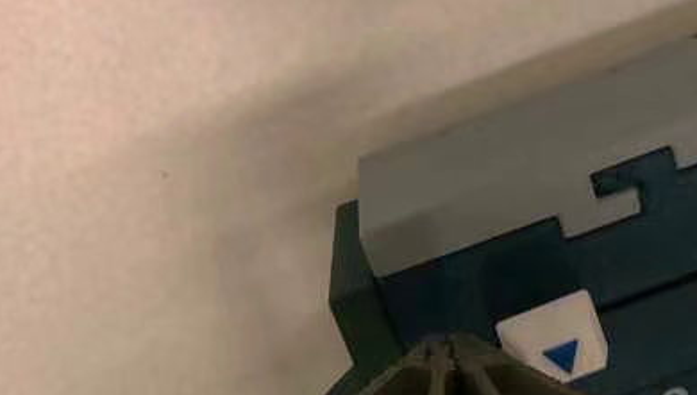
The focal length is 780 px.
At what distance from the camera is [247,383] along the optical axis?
24.7 cm

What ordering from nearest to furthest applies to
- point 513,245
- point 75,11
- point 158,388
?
point 513,245 < point 75,11 < point 158,388

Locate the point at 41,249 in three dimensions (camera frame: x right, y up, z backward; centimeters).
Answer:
(-9.1, -1.6, -23.7)

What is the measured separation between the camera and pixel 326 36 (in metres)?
0.22

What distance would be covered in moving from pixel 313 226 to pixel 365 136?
31mm

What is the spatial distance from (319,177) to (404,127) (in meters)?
0.03

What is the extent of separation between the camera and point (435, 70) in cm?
22.4

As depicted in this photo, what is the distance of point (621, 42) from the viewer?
0.22 m

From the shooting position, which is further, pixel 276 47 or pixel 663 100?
pixel 276 47

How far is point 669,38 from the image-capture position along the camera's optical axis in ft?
0.72

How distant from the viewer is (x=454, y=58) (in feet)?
0.73

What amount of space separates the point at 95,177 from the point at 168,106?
0.03m

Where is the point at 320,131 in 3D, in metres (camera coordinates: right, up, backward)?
(-0.008, 0.019, -0.228)

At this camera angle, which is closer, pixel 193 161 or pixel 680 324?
pixel 680 324

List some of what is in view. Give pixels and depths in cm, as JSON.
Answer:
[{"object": "top slider", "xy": [556, 344], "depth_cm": 14.2}]

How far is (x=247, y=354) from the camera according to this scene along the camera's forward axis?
245 mm

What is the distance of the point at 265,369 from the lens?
0.806 ft

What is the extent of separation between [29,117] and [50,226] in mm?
32
